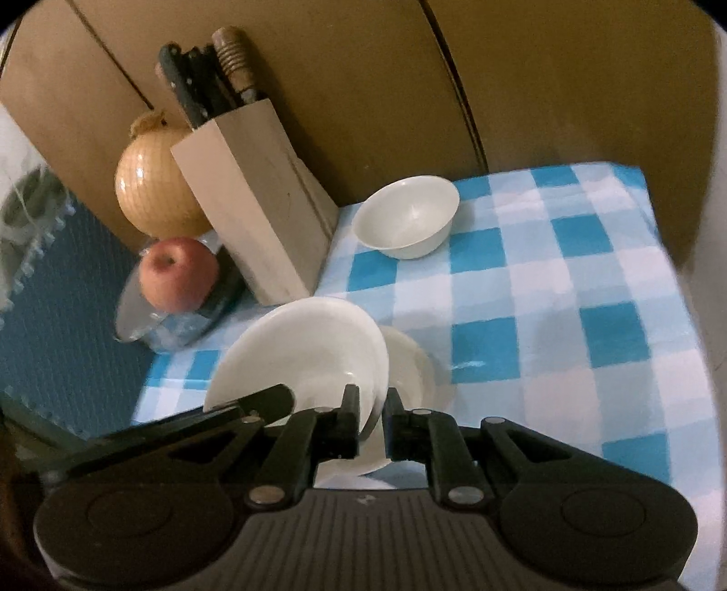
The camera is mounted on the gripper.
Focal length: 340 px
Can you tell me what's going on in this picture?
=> A black robotic gripper is holding a white bowl or cup above a table with a checked cloth, with more white dishes, a knife block, an onion and an apple nearby.
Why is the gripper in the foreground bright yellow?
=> The gripper isn't yellow; it's black.
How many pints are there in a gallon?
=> There are eight pints in a gallon.
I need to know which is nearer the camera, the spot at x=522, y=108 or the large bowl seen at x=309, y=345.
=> Comparing the spot at x=522, y=108 and the large bowl seen at x=309, y=345, the smaller distance from the camera belongs to the large bowl seen at x=309, y=345.
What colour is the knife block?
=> Light beige
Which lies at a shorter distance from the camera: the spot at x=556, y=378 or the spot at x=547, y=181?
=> Comparing how far the spot at x=556, y=378 and the spot at x=547, y=181 are from the camera, the nearer is the spot at x=556, y=378.
